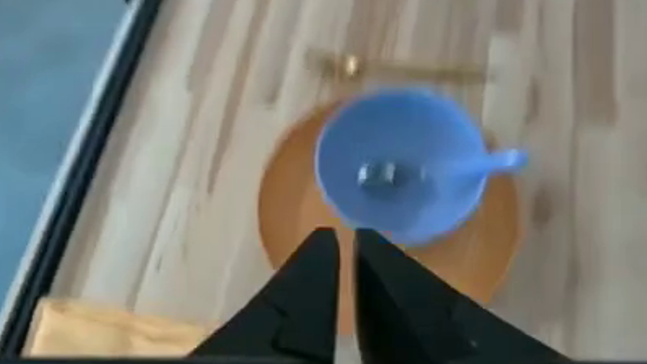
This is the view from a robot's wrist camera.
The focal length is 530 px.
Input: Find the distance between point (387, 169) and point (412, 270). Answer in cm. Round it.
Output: 44 centimetres.
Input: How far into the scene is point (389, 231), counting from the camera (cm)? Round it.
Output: 48 centimetres.
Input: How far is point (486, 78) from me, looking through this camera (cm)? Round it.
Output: 59 centimetres.
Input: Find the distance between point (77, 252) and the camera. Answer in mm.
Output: 551 millimetres.
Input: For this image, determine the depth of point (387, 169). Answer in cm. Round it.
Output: 52 centimetres.
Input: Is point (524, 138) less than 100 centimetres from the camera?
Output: Yes.
